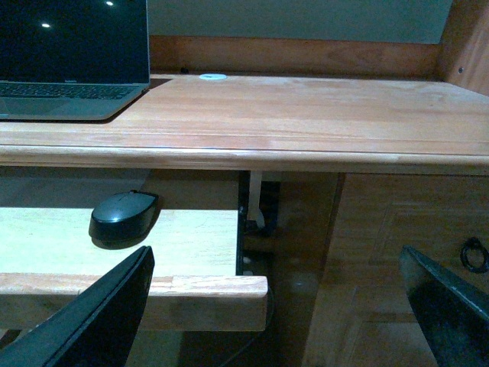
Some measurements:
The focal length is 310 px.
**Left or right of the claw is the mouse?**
left

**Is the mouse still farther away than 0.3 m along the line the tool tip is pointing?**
no

